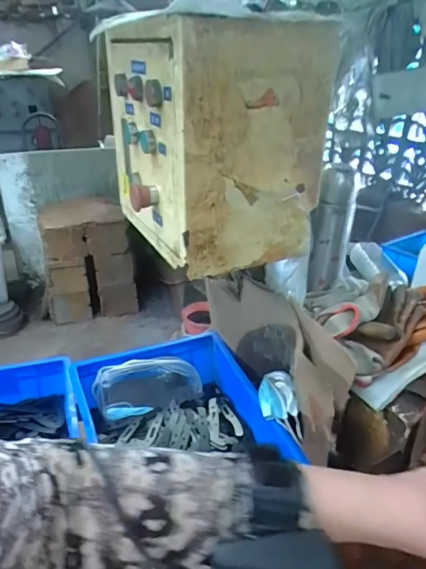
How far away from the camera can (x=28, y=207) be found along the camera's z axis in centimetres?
247.9

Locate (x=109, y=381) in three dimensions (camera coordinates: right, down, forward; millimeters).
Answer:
(-205, 190, 846)

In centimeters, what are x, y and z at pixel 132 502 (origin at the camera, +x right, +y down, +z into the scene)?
(-4.8, 13.1, 26.0)

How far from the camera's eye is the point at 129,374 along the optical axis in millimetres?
856

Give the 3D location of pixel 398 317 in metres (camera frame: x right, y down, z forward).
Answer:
(0.281, 0.050, 0.652)

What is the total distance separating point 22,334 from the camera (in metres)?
2.42

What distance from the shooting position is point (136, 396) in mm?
870

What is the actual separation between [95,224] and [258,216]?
1.75 meters

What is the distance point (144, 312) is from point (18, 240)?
96.8 cm

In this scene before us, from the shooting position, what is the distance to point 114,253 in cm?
234.6

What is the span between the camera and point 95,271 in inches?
92.74

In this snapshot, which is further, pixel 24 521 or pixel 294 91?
pixel 294 91

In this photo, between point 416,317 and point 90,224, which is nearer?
point 416,317

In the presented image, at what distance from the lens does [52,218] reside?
2149 mm

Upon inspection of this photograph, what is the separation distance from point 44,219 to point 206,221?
1.83 meters

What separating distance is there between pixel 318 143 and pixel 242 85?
0.13 meters

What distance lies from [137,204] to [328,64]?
0.31m

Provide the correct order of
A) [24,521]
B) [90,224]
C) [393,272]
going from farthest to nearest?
[90,224] → [393,272] → [24,521]

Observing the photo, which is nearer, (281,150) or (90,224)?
(281,150)

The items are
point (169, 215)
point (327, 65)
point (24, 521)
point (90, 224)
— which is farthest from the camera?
point (90, 224)

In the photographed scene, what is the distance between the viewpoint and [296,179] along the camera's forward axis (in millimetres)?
573

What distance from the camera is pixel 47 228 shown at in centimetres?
221.4

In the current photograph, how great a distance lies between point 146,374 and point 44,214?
158.6cm
